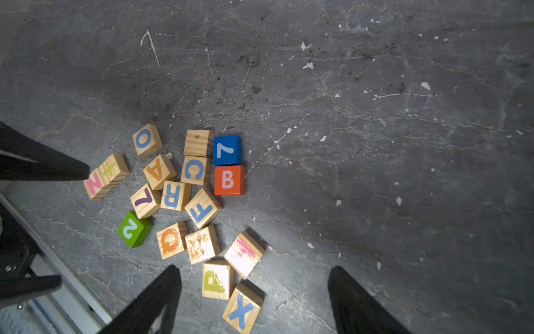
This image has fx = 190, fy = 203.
fingertip plane to the wooden block at x=245, y=253: 7 centimetres.
the wooden block at x=245, y=253 lateral side vs the fingertips: Left.
